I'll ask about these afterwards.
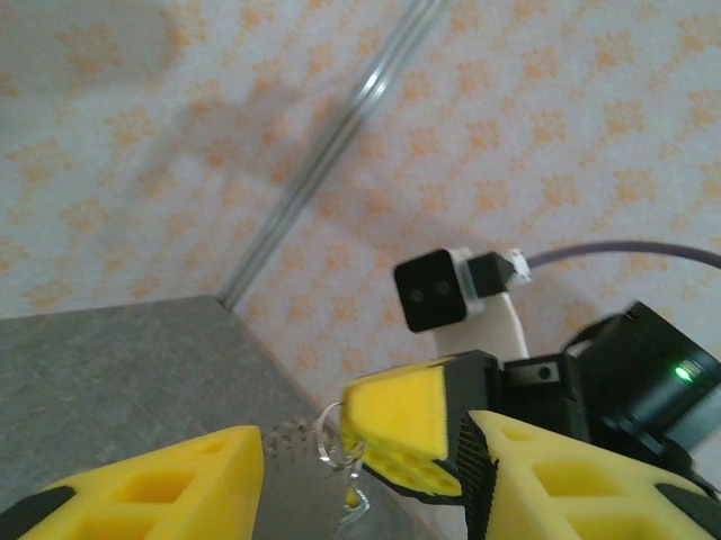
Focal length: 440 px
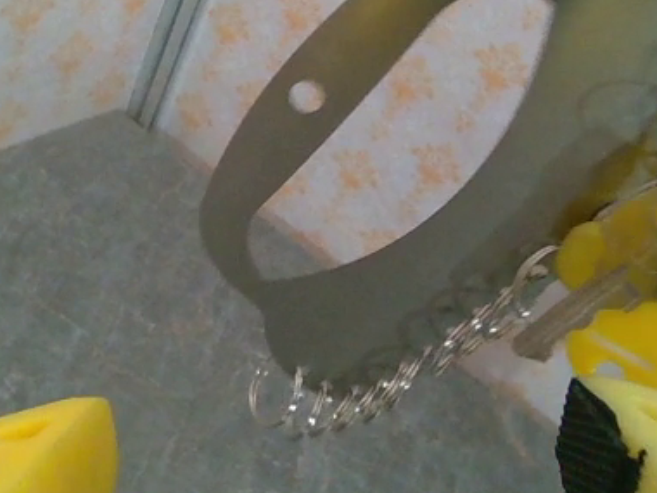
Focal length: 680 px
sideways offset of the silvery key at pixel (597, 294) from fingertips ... right by 55 mm
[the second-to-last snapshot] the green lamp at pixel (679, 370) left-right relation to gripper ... right
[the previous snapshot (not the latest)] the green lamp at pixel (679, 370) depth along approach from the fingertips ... 113 mm
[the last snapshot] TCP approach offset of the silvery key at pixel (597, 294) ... 49 mm
